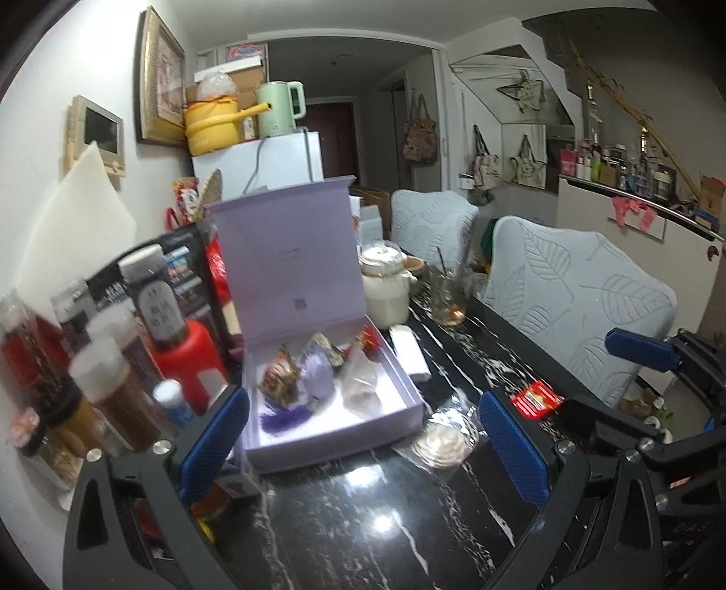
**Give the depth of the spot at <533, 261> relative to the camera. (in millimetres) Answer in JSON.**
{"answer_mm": 507}

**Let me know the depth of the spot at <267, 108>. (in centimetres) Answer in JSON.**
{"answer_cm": 74.8}

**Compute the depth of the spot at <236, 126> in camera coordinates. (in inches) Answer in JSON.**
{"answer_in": 32.3}

